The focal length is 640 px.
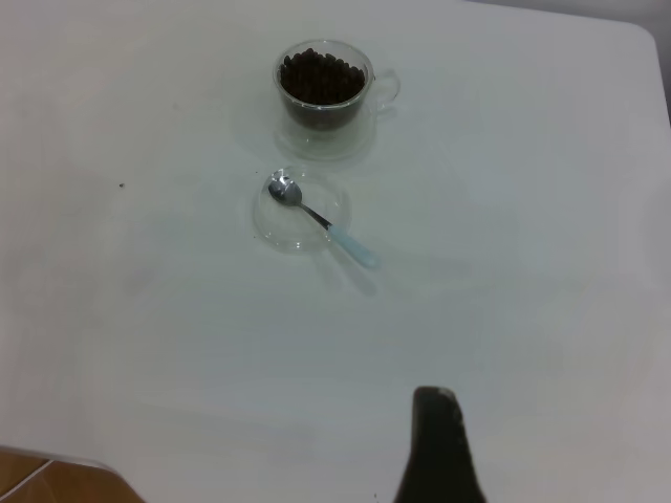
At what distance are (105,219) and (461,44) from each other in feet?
1.321

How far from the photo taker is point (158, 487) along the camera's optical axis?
17.24 inches

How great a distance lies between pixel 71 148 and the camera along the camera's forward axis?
1.920 feet

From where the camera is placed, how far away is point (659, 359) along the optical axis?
1.635ft

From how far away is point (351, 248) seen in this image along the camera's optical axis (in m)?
0.541

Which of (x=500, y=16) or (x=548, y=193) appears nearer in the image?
(x=548, y=193)

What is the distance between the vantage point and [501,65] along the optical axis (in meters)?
0.662

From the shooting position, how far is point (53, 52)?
64.7 centimetres

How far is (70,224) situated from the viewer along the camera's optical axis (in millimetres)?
543

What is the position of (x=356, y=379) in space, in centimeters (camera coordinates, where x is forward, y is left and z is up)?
(48.2, -2.0, -9.3)

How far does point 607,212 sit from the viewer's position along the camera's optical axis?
1.870 feet

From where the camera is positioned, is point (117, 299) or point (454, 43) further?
point (454, 43)

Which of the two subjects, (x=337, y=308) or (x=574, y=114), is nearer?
(x=337, y=308)

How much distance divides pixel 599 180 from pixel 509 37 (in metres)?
0.198

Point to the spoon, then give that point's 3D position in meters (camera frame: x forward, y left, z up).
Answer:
[320, 220], at (0.554, 0.008, 0.032)

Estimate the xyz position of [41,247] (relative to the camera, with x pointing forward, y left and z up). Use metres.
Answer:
(0.530, 0.237, 0.008)

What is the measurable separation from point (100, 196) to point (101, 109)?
0.103 m

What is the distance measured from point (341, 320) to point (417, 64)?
0.302 m
